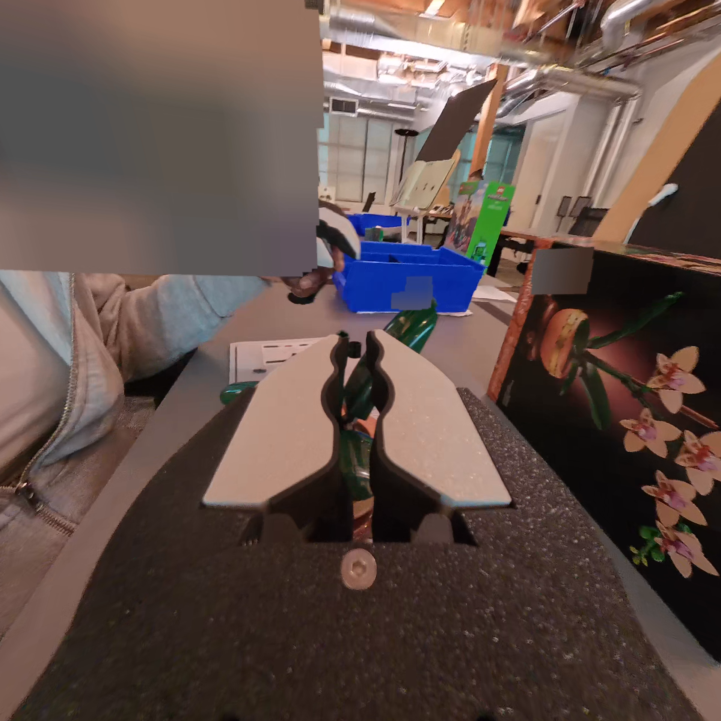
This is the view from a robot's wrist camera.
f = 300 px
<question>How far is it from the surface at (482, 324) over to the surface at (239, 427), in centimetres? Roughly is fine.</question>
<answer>62</answer>
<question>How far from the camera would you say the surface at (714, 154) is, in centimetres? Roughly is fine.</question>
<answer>27</answer>
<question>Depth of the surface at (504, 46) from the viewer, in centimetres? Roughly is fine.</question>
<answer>386</answer>
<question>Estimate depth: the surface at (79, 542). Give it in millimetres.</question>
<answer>196</answer>
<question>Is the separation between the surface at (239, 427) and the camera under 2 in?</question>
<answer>nope</answer>
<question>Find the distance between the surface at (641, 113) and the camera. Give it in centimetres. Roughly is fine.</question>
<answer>428</answer>
